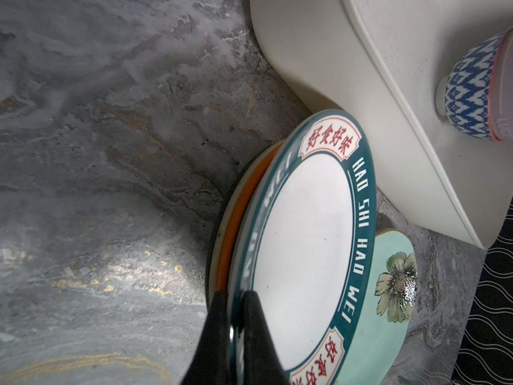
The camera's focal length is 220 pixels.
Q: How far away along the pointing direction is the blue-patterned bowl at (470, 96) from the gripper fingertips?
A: 7.4 in
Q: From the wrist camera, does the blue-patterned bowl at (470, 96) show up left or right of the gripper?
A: right
